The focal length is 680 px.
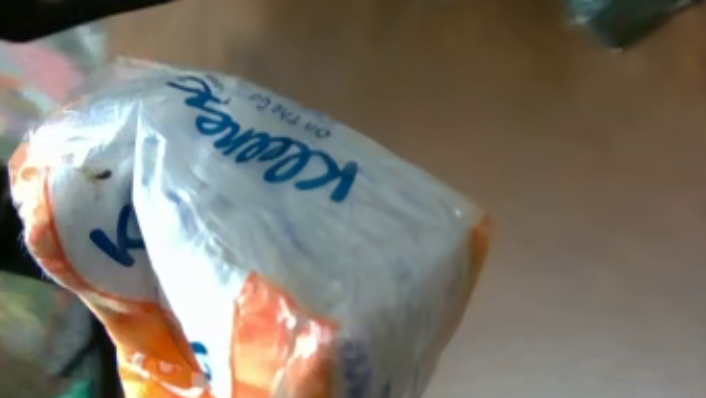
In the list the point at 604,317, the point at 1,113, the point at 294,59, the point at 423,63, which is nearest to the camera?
the point at 604,317

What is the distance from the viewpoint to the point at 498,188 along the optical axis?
0.27 m

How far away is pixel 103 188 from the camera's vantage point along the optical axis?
9.3 centimetres

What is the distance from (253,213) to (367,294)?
0.054ft

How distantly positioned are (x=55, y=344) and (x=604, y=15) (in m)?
0.45

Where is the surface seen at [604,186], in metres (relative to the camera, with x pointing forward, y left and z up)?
(0.233, -0.083, 0.004)

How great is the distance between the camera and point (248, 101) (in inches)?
3.66

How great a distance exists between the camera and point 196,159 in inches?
3.23

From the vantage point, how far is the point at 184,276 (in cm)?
7.5

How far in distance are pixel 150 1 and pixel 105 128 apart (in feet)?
0.63

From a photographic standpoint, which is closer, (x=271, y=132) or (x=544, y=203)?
(x=271, y=132)

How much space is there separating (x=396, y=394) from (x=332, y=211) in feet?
0.07

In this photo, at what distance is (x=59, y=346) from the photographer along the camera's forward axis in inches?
19.44

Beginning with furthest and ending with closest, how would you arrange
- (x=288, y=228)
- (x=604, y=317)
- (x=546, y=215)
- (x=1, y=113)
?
(x=1, y=113) > (x=546, y=215) > (x=604, y=317) > (x=288, y=228)

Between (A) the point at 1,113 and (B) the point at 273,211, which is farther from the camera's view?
(A) the point at 1,113

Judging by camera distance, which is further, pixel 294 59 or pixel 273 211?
pixel 294 59

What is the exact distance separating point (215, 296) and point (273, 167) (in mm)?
19

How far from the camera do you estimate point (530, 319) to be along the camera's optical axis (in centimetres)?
23.8

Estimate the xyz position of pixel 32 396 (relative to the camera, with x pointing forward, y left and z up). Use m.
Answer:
(1.557, 0.773, -0.478)

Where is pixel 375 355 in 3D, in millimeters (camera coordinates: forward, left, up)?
(66, -2, -15)

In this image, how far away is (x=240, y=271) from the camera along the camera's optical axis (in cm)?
7.0

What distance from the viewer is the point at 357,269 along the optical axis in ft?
0.23

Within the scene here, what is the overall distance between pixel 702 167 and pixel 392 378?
0.578 ft
